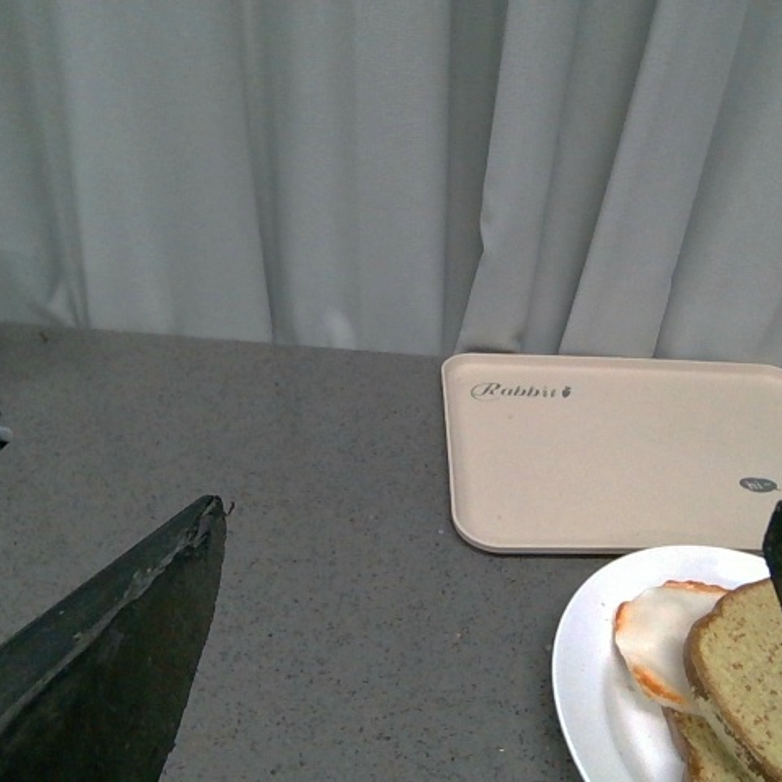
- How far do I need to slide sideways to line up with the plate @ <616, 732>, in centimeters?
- Right: 8.9 cm
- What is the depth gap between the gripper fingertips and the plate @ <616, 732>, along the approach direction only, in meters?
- 0.130 m
